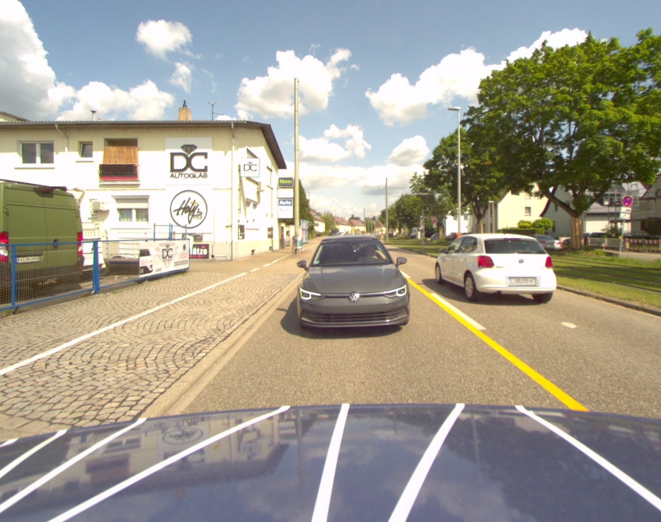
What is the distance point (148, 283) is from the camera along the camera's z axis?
1101 cm

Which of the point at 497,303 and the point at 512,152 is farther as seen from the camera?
the point at 512,152

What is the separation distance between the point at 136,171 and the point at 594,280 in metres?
20.9

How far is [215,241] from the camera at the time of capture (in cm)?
1818

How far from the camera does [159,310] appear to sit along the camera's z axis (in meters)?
7.37

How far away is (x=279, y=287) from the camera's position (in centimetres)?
1052

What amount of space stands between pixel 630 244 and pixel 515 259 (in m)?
30.6

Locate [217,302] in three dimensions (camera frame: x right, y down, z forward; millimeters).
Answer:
(-2646, 954, 8231)

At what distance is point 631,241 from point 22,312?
3599 centimetres

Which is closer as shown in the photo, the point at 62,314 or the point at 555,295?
the point at 555,295

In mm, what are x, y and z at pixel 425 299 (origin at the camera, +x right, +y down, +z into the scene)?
(2268, 891, 8043)

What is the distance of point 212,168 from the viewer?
17.8 m

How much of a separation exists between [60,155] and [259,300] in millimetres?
17054

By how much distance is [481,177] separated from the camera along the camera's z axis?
36906mm

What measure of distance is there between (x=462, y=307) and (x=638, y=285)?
7251 mm

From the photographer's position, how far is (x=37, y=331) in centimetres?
596

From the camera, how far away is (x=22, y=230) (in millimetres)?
7423

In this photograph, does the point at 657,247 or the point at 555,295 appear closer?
the point at 555,295

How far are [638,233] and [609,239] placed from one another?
6.80 m

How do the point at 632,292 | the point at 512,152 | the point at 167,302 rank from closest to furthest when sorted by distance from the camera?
the point at 167,302, the point at 632,292, the point at 512,152

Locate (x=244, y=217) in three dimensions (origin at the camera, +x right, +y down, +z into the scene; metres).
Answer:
(-4.79, -2.50, 19.10)

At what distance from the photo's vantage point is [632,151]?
17286 millimetres

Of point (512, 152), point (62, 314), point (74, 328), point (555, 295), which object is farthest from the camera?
point (512, 152)
